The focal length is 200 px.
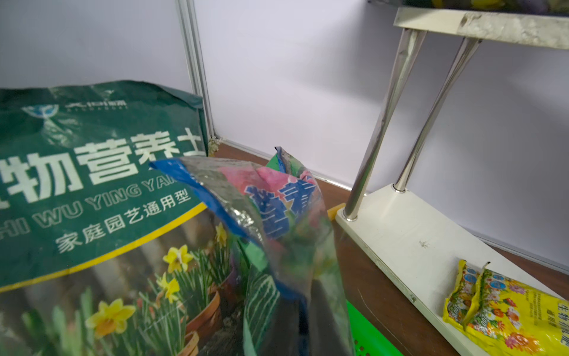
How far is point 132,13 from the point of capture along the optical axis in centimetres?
44.1

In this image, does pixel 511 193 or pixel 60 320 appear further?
pixel 511 193

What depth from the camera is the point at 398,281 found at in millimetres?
305

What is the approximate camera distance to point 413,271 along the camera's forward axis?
12.31 inches

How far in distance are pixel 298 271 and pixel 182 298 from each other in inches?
5.88

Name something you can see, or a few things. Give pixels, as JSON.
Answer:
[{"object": "pink-and-blue fertilizer bag", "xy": [276, 216]}]

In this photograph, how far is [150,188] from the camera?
0.593 feet

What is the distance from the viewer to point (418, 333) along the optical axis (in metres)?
0.291

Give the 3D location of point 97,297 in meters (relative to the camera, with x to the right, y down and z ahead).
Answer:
(-0.138, 0.079, 0.142)

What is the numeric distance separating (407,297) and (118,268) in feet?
1.165

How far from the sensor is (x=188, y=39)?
53.2cm

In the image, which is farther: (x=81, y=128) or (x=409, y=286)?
(x=409, y=286)

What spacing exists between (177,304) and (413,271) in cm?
32.6

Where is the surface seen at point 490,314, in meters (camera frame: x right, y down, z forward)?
(0.242, 0.153, 0.240)

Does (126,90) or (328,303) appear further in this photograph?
(126,90)

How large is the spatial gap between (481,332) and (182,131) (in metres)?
0.407

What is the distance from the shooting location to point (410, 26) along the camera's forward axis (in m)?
0.209

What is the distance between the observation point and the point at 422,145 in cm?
39.2
